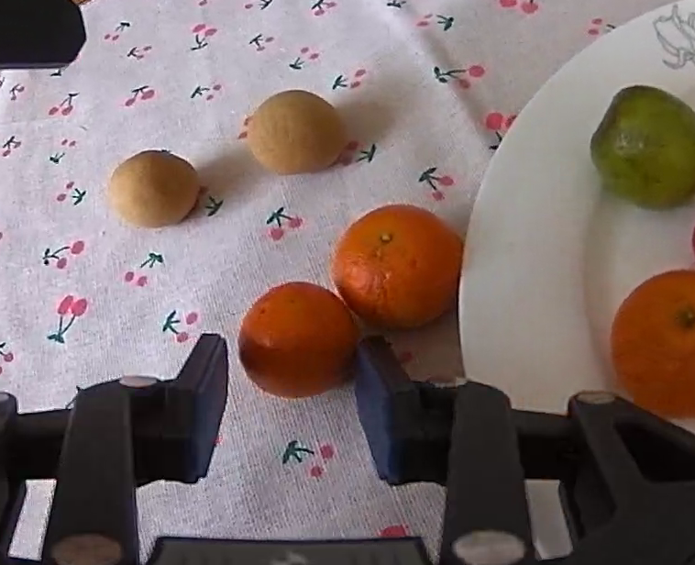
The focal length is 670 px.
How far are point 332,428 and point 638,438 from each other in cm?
9.6

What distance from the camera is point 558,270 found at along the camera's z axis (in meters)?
0.16

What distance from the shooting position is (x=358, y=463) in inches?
6.37

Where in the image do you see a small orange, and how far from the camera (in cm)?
[299, 338], 13.9 cm

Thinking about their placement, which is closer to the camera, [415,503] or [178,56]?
[415,503]

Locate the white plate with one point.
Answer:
(572, 144)

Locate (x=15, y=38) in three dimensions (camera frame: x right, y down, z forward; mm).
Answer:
(-59, -43, 106)

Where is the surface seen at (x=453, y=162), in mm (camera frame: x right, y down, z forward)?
(32, -35, 201)

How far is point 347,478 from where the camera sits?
0.526 ft

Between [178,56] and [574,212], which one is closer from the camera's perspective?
[574,212]

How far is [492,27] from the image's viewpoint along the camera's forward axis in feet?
0.74

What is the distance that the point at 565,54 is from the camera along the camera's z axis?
21.3 cm

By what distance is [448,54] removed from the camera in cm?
22.3

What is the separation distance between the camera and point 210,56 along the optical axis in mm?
268

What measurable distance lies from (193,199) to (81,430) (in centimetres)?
14.2

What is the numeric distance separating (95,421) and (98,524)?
0.02m

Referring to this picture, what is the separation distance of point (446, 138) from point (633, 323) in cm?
9.4

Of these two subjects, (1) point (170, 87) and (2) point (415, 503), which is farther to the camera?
(1) point (170, 87)

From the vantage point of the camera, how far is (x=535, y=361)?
0.15 meters
